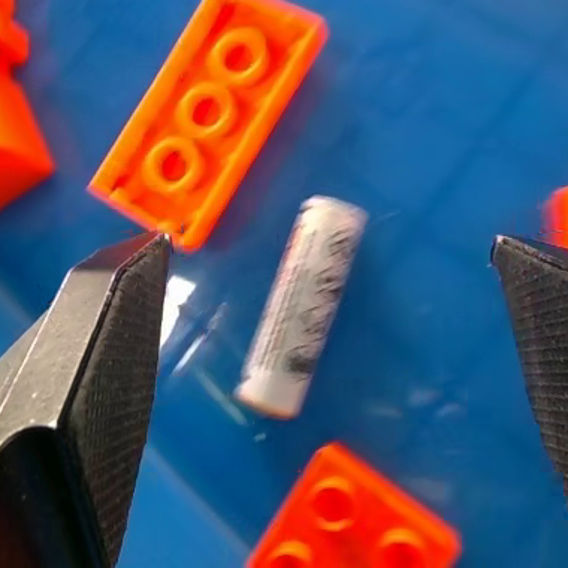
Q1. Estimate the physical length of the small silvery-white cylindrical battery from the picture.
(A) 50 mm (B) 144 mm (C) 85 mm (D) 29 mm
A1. A

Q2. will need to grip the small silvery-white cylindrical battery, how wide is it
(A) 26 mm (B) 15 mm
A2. B

